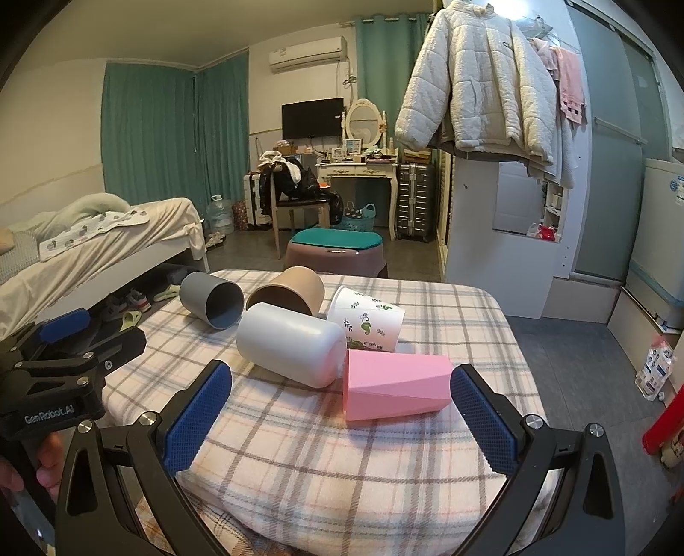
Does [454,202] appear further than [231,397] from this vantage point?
Yes

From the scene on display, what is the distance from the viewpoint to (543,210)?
7.805 feet

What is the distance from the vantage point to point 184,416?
6.5 cm

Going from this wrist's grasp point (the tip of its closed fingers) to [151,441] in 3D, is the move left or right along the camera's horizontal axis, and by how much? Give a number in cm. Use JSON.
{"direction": "left", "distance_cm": 5.6}

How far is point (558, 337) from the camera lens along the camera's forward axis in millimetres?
1033

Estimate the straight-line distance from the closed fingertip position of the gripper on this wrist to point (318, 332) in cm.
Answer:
11.8

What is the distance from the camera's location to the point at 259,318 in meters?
0.26

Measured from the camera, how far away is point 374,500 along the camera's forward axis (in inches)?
5.93

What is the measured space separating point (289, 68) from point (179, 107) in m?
1.64

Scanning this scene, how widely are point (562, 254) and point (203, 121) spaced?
168.44 inches

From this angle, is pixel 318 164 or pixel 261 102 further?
pixel 261 102

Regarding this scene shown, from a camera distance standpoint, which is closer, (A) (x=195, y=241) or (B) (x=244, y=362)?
(B) (x=244, y=362)

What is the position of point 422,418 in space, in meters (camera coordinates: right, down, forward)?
(0.076, 0.125, 0.220)

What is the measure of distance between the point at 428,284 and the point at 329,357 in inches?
11.45

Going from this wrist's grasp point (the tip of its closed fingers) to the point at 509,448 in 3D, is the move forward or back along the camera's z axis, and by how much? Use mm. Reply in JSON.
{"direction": "back", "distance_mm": 75}

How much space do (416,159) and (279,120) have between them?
1.71 m

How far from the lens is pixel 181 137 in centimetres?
271.5

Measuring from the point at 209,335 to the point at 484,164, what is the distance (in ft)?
3.88

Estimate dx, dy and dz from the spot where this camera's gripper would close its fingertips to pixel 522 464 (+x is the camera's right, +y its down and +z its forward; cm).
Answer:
(4.6, 1.0, -8.5)

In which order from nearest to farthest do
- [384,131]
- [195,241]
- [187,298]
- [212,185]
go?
1. [187,298]
2. [195,241]
3. [384,131]
4. [212,185]

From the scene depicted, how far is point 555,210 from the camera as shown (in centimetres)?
204.4

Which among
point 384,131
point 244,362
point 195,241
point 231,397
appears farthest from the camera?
point 384,131

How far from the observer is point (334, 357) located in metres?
0.25

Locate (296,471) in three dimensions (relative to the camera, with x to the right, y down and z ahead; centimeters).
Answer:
(-3.8, 15.1, 17.6)

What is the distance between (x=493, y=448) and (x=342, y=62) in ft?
10.55

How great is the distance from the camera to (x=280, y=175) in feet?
5.75

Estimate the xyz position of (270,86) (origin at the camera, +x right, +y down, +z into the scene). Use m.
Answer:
(-0.868, -2.423, 2.425)
